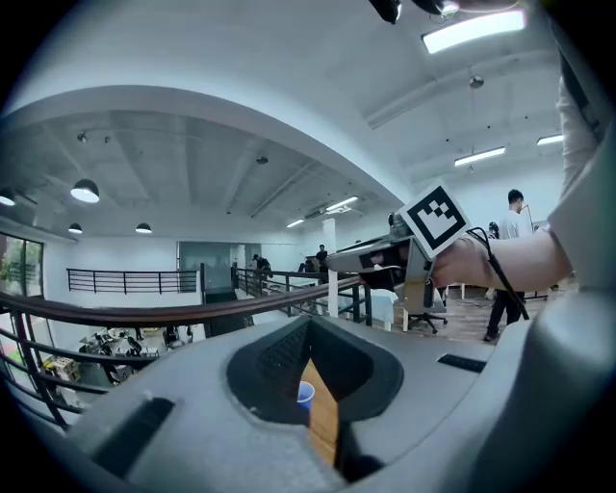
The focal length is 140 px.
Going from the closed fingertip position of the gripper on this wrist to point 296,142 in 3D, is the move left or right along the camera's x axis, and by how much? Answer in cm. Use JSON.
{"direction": "left", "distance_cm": 11.8}

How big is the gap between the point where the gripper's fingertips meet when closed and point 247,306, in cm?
71.0

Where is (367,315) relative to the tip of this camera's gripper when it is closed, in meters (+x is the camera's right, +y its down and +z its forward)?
(0.624, 0.707, 1.329)

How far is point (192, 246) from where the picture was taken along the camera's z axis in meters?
5.624

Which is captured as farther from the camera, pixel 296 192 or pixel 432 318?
pixel 296 192

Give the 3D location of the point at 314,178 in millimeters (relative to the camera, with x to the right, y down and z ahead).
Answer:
(154, -2012, 4132)

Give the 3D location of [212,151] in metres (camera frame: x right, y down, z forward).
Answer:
(-2.260, -2.200, 2.685)

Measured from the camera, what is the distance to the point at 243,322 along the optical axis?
4.961 metres

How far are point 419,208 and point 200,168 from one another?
187.70 inches

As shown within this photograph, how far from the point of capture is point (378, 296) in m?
1.558

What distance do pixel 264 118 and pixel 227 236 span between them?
6.329m

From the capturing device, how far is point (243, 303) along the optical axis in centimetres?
68.4

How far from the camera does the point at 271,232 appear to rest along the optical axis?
23.058ft

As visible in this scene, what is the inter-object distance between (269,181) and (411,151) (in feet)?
13.595

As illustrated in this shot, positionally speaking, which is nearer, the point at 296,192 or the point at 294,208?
the point at 296,192

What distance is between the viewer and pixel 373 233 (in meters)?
5.474

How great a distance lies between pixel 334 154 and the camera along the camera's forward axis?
1353 millimetres

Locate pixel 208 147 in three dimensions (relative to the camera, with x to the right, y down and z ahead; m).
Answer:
(-2.270, -2.212, 2.533)

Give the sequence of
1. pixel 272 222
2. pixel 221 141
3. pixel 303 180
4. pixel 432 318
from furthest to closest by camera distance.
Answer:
pixel 272 222
pixel 303 180
pixel 221 141
pixel 432 318

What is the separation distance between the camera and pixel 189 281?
516.2 centimetres

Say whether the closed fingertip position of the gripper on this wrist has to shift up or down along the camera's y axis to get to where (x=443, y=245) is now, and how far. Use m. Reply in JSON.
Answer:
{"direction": "up", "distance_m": 0.054}

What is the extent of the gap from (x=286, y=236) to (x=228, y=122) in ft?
21.358

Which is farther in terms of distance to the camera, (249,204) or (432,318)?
(249,204)

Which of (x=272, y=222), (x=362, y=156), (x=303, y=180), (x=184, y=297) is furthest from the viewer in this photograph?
(x=272, y=222)

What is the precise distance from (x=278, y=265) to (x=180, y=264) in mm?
4509

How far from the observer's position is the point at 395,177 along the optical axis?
8.828ft

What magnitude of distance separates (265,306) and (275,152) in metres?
3.465
